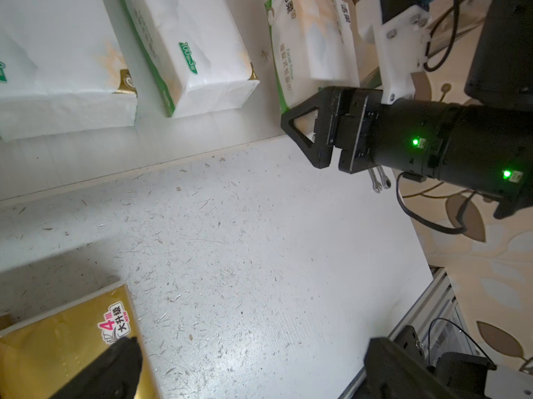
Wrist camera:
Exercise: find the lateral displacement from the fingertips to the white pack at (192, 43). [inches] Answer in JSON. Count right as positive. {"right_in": -2.1}
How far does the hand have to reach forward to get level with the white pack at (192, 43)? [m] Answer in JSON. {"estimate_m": 0.183}
